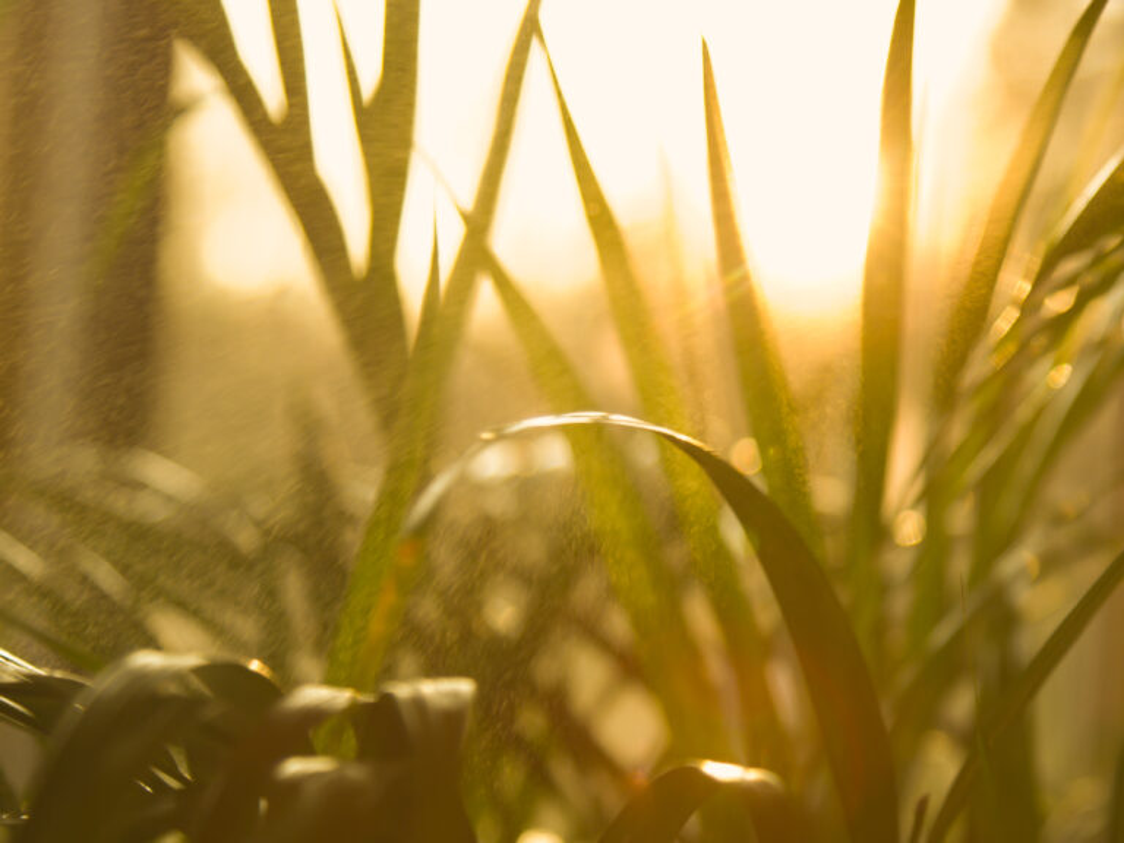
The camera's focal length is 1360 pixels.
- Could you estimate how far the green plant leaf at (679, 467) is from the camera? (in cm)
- Roughly 24.3 cm.
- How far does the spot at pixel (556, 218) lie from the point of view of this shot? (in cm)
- Roughly 31.6 cm.
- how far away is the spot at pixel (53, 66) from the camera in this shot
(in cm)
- It's 23.6 cm away.
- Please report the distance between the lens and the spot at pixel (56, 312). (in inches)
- 9.3 in, roughly.
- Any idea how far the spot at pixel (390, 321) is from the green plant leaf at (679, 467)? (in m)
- About 0.059 m, straight-line.
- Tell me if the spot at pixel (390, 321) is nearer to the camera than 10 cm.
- no
